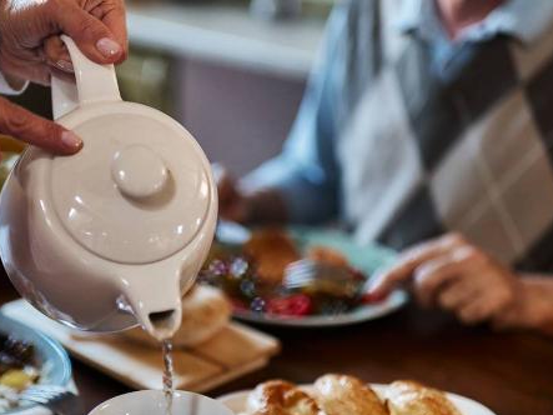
In this image, the depth of the white teapot at x=109, y=213 is roughly 900 mm.
In camera coordinates, pixel x=507, y=311 has a depth of 1378 mm.
In this photo, of pixel x=360, y=299 and pixel x=60, y=189, the more distant one is pixel x=360, y=299.
From where the picture was taken, pixel x=172, y=160 is about 923 mm away.
